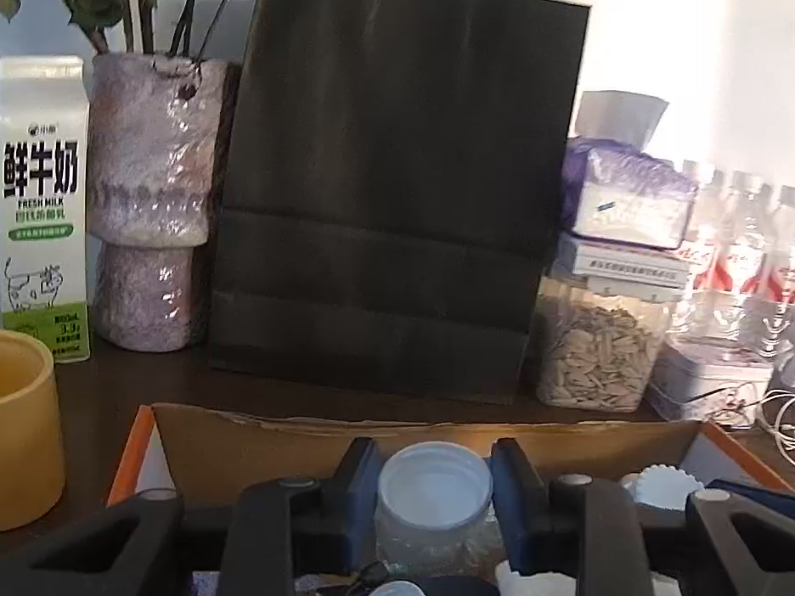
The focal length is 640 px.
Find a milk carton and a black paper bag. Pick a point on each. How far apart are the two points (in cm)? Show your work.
Milk carton: pixel (42, 208), depth: about 39.4 cm
Black paper bag: pixel (399, 174), depth: about 47.2 cm
Difference in the image plane: about 25.9 cm
Depth difference = 47.2 - 39.4 = 7.8 cm
Straight-line distance = sqrt(difference in the image plane^2 + depth difference^2) = sqrt(25.9^2 + 7.8^2) = 27.0 cm
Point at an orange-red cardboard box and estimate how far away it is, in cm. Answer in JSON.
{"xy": [136, 454], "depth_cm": 24.1}
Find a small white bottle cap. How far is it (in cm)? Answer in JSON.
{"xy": [435, 481], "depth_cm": 12.9}
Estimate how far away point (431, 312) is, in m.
0.500
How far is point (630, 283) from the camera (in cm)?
48.4
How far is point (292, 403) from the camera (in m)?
0.469
